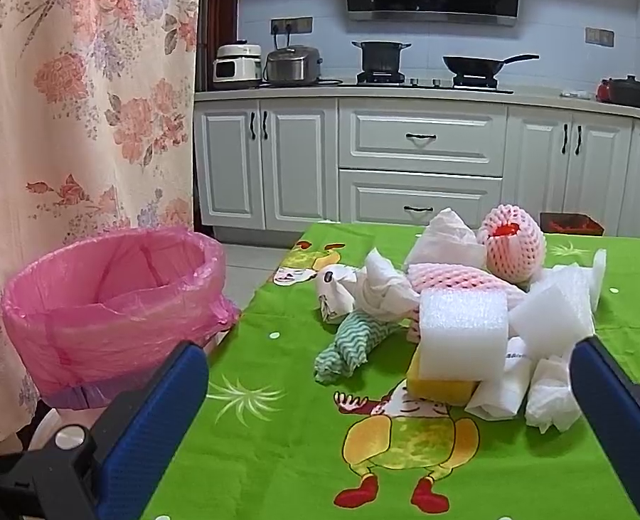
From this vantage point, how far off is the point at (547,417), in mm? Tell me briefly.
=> Seen from the camera, the point at (547,417) lies at a depth of 273mm.
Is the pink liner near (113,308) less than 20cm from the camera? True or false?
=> false
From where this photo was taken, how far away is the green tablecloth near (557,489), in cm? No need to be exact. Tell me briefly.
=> The z-distance from the camera to the green tablecloth near (557,489) is 24cm.
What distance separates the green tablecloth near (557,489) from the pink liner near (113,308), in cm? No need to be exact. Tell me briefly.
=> The green tablecloth near (557,489) and the pink liner near (113,308) sit about 34cm from each other.
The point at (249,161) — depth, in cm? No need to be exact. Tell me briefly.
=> The depth of the point at (249,161) is 207cm.
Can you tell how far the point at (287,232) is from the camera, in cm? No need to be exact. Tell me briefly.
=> Relative to the camera, the point at (287,232) sits at a depth of 217cm.
